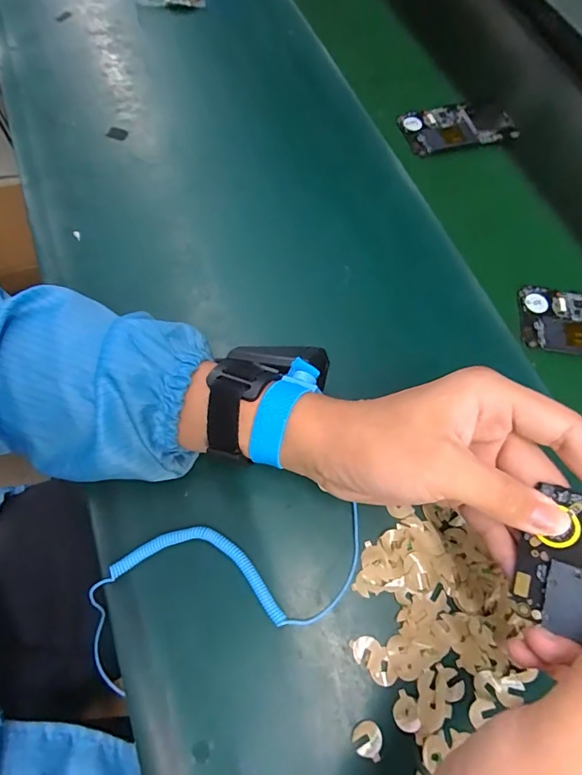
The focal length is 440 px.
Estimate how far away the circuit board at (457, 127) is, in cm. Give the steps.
Edge pixels: (403, 137), (511, 119)
True size ≈ 12.0 cm
Size in the image = √((511 − 403)² + (137 − 119)²) = 109 px
Depth = focal length × true size ÷ size in the image = 440 × 12.0 ÷ 109 = 48.4 cm
